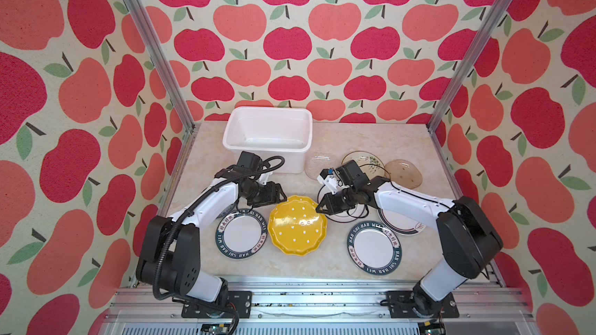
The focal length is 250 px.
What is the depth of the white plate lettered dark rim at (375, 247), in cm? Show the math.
Opposite edges: (357, 265), (393, 229)
Physical size ≈ 18.0 cm
Apparent size = sqrt((393 - 357)^2 + (265 - 229)^2) = 51 px
Distance = focal length * physical size / apparent size = 250 * 18.0 / 51 = 88.2 cm
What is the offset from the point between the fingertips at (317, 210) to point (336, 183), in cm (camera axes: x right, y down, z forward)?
5.7, -10.1, -4.9
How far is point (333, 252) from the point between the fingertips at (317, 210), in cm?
14.8
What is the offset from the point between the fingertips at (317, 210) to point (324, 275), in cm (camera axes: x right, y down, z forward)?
1.8, 19.3, -6.3
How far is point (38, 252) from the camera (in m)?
0.54
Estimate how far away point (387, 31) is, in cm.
93.8
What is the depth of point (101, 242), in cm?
70.8
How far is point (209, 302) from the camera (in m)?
0.62
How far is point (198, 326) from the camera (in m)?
0.73
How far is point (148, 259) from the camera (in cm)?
44.6
